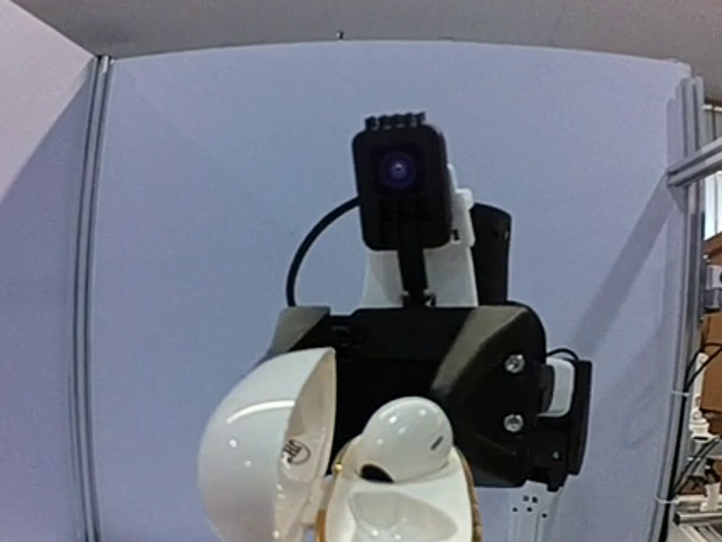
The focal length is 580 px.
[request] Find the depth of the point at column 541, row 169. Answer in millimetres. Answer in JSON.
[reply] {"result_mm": 857}
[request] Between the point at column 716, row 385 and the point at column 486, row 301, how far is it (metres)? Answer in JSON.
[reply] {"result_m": 3.202}
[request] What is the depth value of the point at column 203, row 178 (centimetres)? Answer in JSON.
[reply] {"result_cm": 95.0}
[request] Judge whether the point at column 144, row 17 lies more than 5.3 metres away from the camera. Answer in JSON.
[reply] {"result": false}
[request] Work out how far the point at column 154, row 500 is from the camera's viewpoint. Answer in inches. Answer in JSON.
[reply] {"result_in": 37.4}
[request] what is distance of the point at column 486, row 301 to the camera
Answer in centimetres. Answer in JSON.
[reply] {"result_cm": 29.6}
